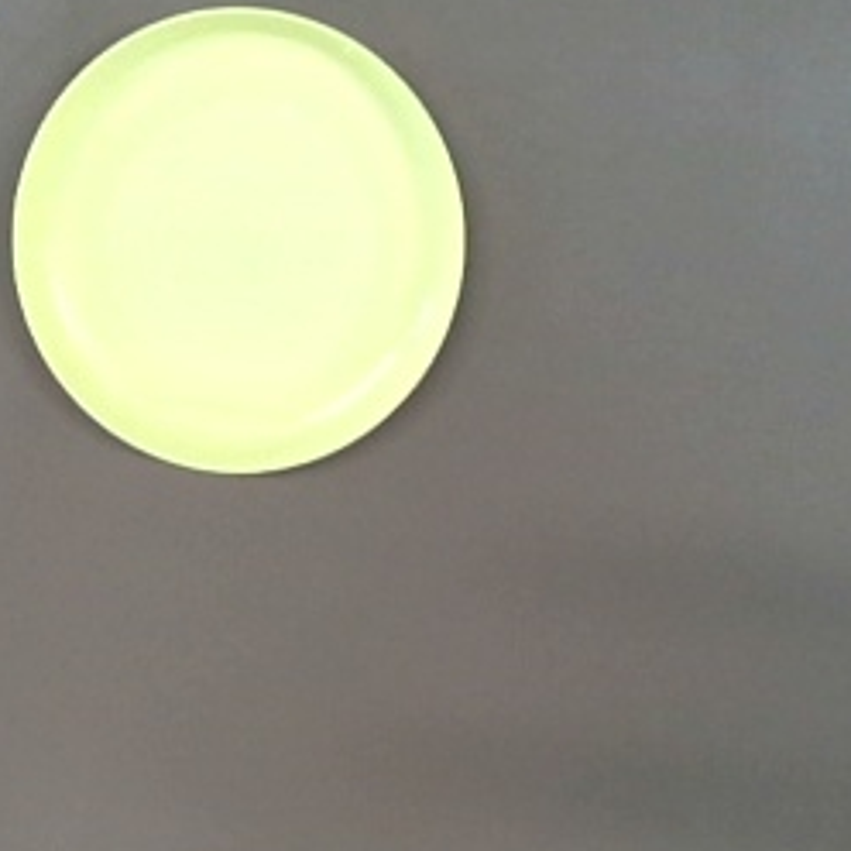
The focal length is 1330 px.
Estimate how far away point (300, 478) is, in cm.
58.9
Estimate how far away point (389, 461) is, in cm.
58.5
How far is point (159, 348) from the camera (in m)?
0.570
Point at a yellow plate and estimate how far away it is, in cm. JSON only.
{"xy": [241, 217], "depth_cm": 55.1}
